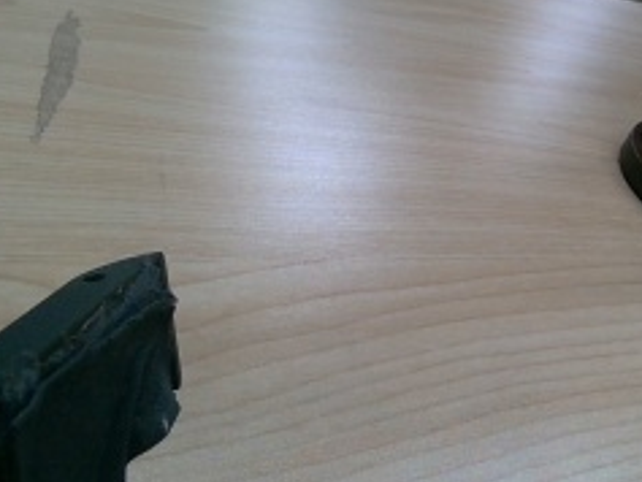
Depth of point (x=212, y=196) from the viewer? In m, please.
Point (x=212, y=196) sits about 0.188 meters away.
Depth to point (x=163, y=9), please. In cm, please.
28.0 centimeters, roughly.
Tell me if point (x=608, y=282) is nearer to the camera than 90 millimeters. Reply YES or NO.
NO
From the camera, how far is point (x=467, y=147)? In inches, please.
Depth: 9.6 inches.
